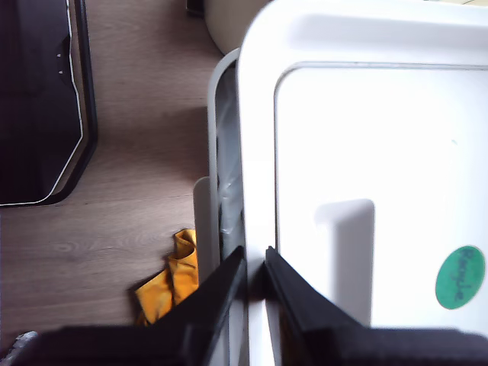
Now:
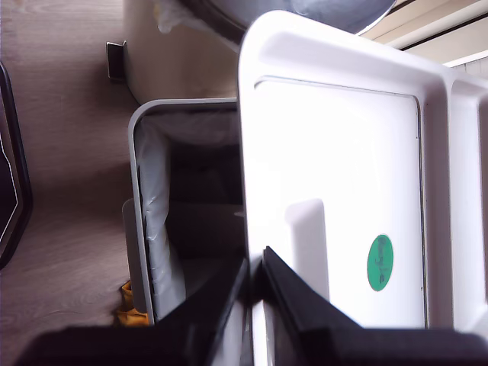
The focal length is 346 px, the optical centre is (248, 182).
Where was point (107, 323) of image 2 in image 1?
[157, 268]
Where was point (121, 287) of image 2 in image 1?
[175, 235]
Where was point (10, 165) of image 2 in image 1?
[78, 96]
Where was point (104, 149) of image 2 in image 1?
[173, 89]
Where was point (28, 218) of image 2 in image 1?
[93, 152]
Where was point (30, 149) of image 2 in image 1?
[99, 81]
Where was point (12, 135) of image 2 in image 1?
[83, 63]
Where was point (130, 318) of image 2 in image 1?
[179, 266]
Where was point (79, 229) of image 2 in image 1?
[140, 171]
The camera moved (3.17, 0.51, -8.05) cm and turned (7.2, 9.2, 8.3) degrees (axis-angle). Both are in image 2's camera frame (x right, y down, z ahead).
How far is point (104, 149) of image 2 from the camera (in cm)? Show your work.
In image 1: (173, 89)
Lens distortion: small
With the camera's turn undone = (173, 89) rotated by (-7.2, -9.2, -8.3) degrees = (105, 147)
Shift in y = 147 - 149 = -2 px, too small to triangulate
Depth by eye ≈ 86.6 cm
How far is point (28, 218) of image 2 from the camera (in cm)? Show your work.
In image 1: (93, 152)
Lens distortion: small
With the camera's turn undone = (93, 152) rotated by (-7.2, -9.2, -8.3) degrees = (21, 224)
Shift in x = 21 - 28 = -7 px, too small to triangulate
Depth by eye ≈ 80.8 cm
